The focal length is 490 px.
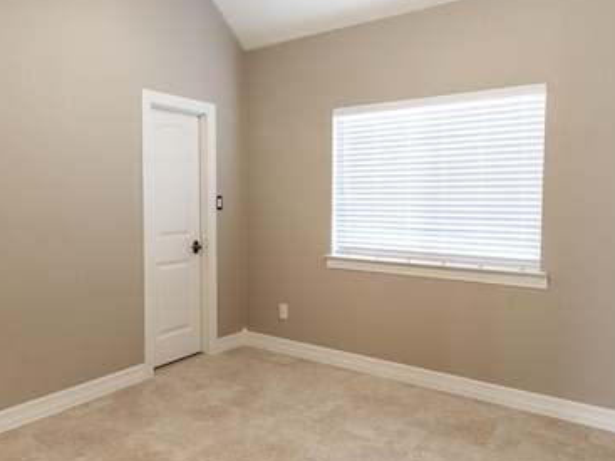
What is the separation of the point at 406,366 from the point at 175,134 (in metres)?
2.52

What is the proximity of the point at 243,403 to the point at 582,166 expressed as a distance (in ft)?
8.39

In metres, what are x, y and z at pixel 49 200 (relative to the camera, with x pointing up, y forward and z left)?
(0.19, 2.91, 1.63)

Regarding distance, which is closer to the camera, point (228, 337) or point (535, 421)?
point (535, 421)

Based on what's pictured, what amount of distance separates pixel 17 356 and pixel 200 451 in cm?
126

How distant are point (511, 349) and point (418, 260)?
2.73 feet

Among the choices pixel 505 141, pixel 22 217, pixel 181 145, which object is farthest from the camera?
pixel 181 145

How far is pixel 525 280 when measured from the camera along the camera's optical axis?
3.25 metres

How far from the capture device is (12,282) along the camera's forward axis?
276cm

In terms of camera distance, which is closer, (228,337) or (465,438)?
(465,438)

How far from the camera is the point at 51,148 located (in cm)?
290

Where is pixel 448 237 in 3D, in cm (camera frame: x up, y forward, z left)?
(-4, 355, -98)

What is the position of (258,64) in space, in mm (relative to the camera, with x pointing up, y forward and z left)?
(1492, 4289, 450)

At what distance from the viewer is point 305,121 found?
4.07m

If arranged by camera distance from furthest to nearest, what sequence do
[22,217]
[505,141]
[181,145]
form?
[181,145] > [505,141] > [22,217]

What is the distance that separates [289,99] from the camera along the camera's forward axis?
13.6 ft

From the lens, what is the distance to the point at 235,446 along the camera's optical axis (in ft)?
8.80

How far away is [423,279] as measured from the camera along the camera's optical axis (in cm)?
364

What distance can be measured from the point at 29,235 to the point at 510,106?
3137 mm

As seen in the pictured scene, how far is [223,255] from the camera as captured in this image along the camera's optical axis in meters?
4.28

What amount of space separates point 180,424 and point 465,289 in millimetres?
2069

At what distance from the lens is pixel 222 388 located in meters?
3.48

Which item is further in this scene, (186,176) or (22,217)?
(186,176)
